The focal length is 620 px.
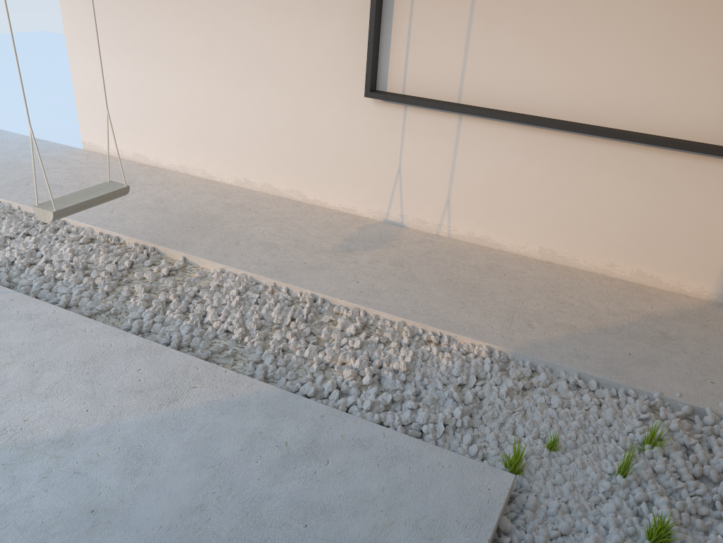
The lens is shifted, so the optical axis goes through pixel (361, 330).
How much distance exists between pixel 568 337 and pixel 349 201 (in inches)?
69.6

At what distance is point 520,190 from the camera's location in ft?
11.5

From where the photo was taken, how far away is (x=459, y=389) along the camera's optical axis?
8.36 feet

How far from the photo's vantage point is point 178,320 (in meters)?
2.84

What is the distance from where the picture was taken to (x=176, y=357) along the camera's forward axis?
2.43m

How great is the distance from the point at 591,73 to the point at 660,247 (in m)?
0.97

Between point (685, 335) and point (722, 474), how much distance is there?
3.17 ft

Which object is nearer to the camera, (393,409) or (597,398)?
(393,409)

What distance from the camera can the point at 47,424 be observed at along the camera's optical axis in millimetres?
2046

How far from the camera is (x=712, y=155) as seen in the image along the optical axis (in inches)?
115

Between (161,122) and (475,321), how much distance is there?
9.33 feet

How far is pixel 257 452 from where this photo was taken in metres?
2.00

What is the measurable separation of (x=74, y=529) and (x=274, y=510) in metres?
0.54

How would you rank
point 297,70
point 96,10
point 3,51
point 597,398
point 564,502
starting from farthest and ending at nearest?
point 3,51 → point 96,10 → point 297,70 → point 597,398 → point 564,502

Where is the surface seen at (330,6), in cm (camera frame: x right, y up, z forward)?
(-18, 183, 353)

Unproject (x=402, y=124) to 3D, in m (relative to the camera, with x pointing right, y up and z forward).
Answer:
(0.24, 1.21, 3.65)

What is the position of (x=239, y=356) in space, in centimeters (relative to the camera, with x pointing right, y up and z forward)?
(-52, -11, 266)

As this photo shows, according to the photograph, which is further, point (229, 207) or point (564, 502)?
point (229, 207)

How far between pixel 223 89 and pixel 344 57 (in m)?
0.92

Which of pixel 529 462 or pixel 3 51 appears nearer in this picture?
pixel 529 462

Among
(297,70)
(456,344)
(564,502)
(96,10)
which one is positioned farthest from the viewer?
(96,10)

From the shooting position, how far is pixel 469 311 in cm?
304

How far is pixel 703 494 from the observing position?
205 centimetres
